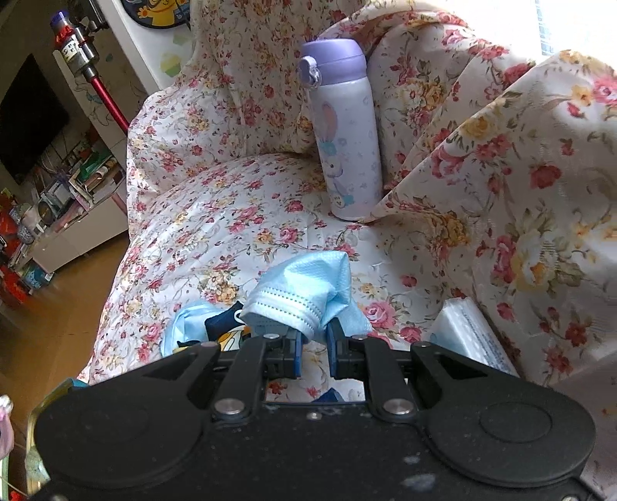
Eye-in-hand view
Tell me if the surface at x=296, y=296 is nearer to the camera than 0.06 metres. No.
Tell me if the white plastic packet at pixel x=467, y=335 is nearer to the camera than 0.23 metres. Yes.
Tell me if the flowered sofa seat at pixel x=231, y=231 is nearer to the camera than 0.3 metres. No.
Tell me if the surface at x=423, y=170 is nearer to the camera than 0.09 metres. No.
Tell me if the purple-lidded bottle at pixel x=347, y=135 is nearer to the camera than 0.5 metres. Yes.
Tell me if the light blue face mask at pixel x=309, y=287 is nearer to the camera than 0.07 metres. No.
